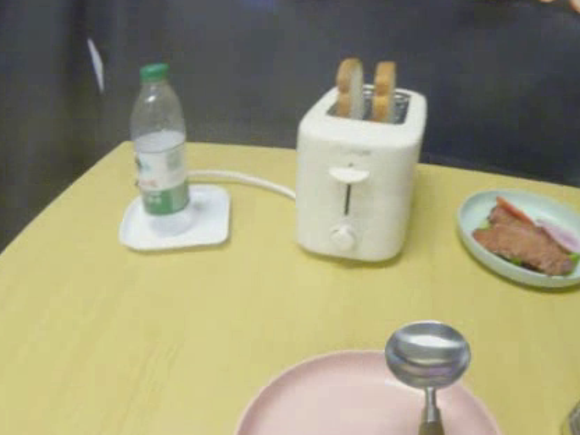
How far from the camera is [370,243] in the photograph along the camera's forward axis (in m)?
0.477

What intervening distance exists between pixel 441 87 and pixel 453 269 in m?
0.441

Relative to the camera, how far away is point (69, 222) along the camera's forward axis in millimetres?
594

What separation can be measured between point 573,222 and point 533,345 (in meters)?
0.277

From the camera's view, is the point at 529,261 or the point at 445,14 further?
the point at 445,14

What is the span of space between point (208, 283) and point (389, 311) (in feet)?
0.635

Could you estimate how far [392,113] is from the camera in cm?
49.6

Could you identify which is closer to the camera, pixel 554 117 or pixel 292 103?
pixel 554 117

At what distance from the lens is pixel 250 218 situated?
0.585 metres

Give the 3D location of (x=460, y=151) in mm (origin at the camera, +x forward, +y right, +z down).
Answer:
(811, 312, -150)

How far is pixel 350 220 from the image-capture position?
18.27 inches

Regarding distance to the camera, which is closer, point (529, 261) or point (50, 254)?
point (529, 261)

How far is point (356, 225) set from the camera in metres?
0.466

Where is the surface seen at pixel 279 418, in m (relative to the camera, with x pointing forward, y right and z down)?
(0.321, -0.017, 0.173)

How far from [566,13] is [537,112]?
8.95 inches

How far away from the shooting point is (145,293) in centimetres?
46.8

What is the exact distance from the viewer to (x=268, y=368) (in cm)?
37.9

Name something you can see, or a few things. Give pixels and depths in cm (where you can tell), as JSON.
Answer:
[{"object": "tabletop", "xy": [95, 388], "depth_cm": 36.2}, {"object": "spoon", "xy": [430, 374], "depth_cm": 19.8}, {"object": "water bottle", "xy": [161, 141]}, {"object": "white square coaster", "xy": [176, 220], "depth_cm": 54.2}, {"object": "pink plate", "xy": [318, 431], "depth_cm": 31.3}, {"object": "white toaster", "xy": [360, 173], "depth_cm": 42.8}]
